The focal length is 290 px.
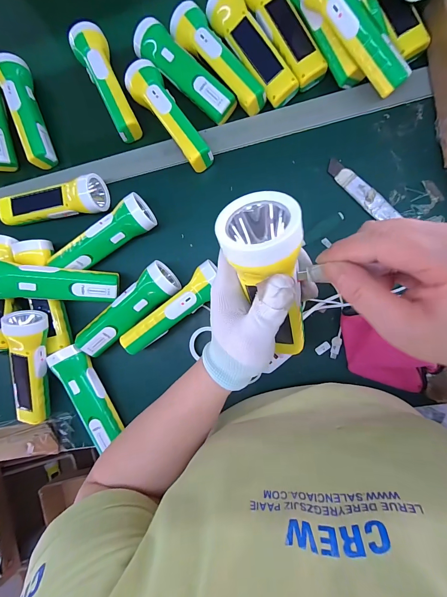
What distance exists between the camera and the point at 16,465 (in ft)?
3.29

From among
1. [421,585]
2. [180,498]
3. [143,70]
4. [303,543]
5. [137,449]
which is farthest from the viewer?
[143,70]

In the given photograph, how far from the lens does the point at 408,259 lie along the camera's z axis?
162 mm

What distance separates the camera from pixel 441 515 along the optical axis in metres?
0.18

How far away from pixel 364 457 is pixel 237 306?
0.16m

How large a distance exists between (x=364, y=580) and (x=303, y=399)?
18.3cm

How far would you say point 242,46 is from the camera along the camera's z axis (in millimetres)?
402

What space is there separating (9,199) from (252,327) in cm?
45.2

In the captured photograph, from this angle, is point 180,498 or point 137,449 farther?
point 137,449

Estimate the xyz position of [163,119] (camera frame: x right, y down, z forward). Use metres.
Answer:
(-0.083, -0.247, 0.397)

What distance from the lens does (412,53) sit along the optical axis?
0.37 metres

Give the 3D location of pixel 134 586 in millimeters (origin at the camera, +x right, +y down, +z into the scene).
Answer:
(-55, 179, 179)

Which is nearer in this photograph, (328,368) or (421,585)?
(421,585)

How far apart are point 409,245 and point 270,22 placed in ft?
1.38

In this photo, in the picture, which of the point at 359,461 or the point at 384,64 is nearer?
the point at 359,461

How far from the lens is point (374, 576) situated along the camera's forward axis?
0.521 ft

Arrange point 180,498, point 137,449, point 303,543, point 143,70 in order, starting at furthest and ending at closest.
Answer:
point 143,70, point 137,449, point 180,498, point 303,543

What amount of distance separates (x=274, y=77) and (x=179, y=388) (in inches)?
16.36

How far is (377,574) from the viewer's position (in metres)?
0.16

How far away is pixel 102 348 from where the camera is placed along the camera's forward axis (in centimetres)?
41.4

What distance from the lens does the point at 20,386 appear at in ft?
1.36

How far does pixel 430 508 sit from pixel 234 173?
40.8cm

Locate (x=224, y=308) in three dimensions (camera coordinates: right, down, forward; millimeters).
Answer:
(1, 8, 225)
